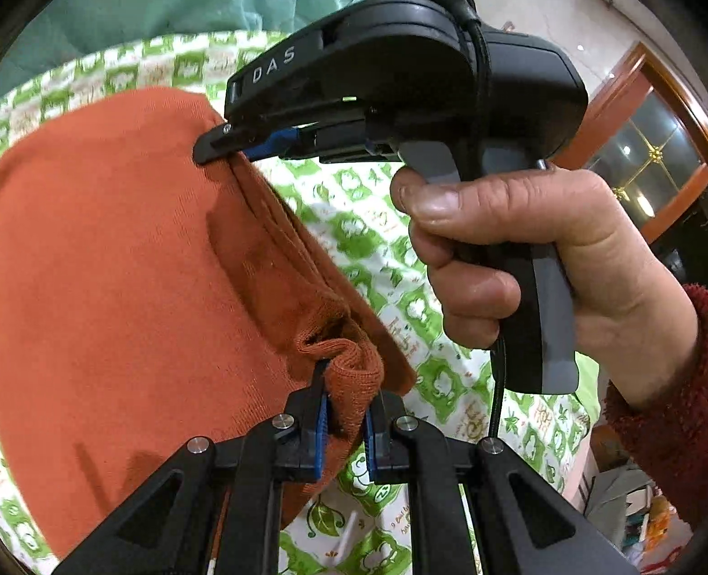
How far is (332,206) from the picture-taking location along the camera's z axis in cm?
24.9

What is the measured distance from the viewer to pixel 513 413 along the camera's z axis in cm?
23.0

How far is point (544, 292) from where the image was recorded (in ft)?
0.28

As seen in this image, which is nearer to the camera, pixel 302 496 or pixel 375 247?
pixel 302 496

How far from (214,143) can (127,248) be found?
0.274 feet

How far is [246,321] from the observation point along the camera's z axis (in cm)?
14.2

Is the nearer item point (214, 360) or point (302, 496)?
point (302, 496)

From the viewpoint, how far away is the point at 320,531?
11.4cm

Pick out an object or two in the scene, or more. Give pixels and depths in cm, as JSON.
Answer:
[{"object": "rust-orange knit garment", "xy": [124, 282], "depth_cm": 11.3}, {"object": "green-and-white patterned bedsheet", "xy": [374, 228], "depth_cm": 25.9}]

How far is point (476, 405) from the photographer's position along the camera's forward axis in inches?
8.19

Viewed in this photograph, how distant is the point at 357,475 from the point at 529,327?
12.8 centimetres

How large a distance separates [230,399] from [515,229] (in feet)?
0.47

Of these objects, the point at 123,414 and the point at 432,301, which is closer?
the point at 123,414

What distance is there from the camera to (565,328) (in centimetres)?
8.7

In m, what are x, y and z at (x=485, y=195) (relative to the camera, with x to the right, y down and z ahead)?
(0.040, -0.028, 0.075)

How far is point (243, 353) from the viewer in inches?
5.34

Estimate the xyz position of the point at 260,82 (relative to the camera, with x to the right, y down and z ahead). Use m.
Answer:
(-0.032, -0.073, 0.075)

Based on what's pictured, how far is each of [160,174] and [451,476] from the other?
8.28 inches
